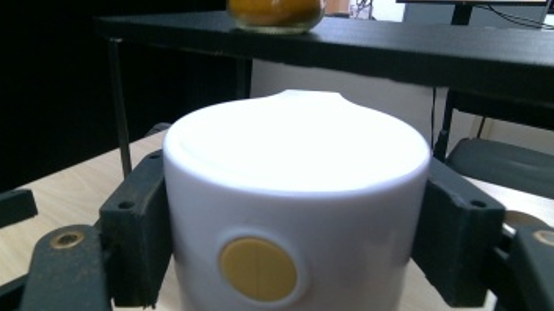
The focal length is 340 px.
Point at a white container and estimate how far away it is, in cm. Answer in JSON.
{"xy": [297, 167], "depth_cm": 6.5}
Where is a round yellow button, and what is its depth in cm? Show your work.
Pixel: (258, 266)
Endpoints: (222, 269), (295, 269)
Apparent size = 295 - 222 = 73 px
Physical size: about 1.4 cm
Depth = focal length * physical size / apparent size = 340 * 1.4 / 73 = 6.5 cm
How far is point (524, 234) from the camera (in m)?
0.065
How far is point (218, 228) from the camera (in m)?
0.064
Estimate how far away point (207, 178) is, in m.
0.064
